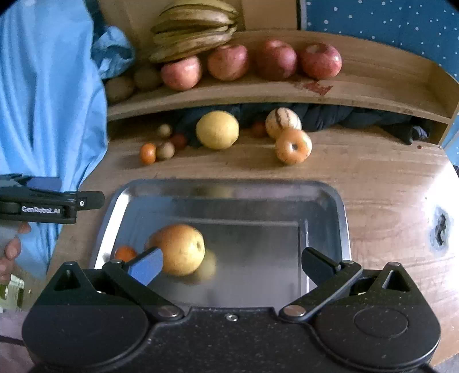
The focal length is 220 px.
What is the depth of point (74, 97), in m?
0.249
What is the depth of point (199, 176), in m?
0.295
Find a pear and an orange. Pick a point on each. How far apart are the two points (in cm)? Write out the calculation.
Pear: pixel (182, 249), depth ≈ 19.0 cm
Orange: pixel (125, 253), depth ≈ 21.6 cm
Difference in the image plane ≈ 7.7 cm
Depth difference = 21.6 - 19.0 = 2.6 cm
Total distance = √(difference in the image plane² + depth difference²) = √(7.7² + 2.6²) = 8.1 cm
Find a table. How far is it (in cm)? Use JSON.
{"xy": [373, 178], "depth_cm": 25.1}
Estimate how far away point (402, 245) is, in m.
0.195
